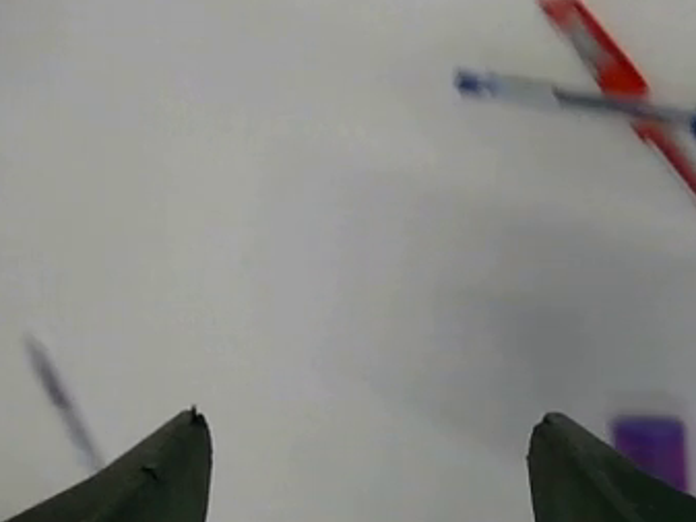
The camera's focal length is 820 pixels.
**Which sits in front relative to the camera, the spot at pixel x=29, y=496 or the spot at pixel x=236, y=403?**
spot at pixel x=236, y=403

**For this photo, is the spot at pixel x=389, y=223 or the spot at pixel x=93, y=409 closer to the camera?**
spot at pixel x=389, y=223

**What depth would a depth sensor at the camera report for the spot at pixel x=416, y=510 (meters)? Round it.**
0.35

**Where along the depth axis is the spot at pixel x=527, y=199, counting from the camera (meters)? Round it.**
0.31

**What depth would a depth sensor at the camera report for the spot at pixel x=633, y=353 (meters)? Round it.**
0.29

